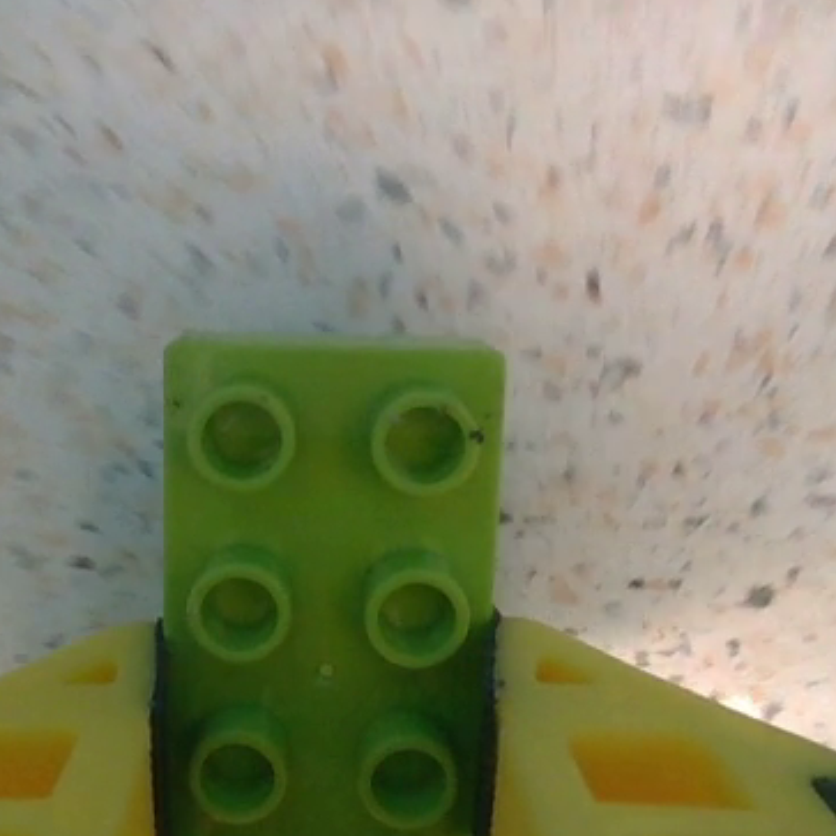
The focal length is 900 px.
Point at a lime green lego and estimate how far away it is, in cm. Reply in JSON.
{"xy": [335, 464], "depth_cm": 8.4}
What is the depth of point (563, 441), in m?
0.12
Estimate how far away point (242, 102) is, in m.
0.12
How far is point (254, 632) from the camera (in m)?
0.08
